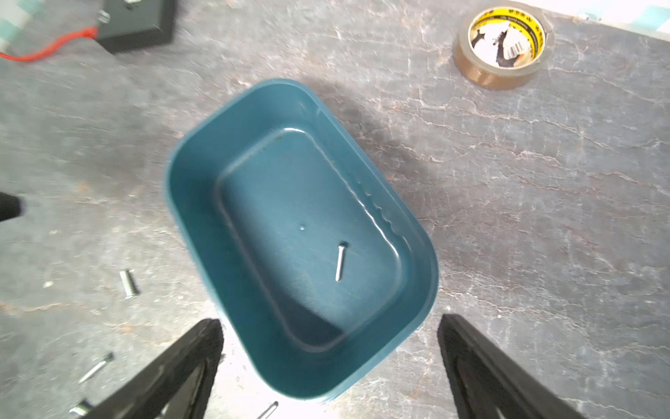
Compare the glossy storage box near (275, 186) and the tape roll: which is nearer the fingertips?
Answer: It's the glossy storage box that's closer.
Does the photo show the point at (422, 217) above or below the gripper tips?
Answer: In the photo, the point at (422, 217) is above the gripper tips.
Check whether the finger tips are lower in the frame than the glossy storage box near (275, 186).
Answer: Yes.
